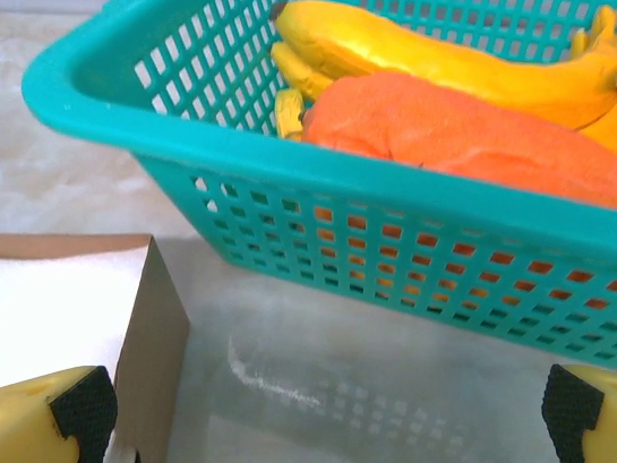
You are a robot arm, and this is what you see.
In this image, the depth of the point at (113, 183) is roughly 25.4 cm.
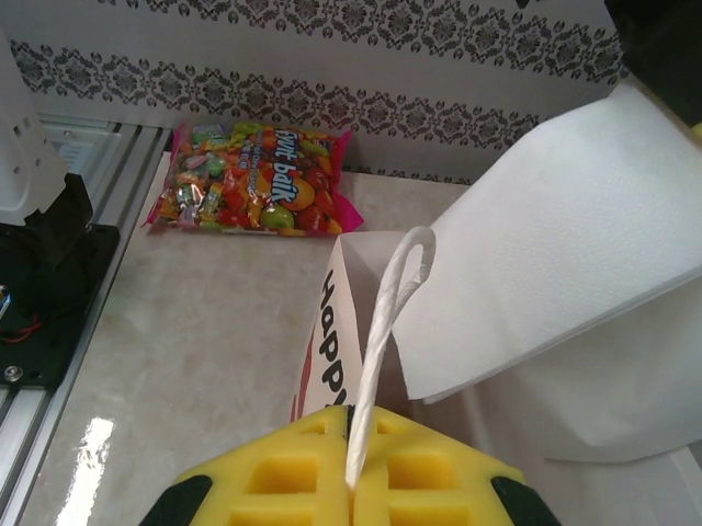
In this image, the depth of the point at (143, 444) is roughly 36.7 cm.
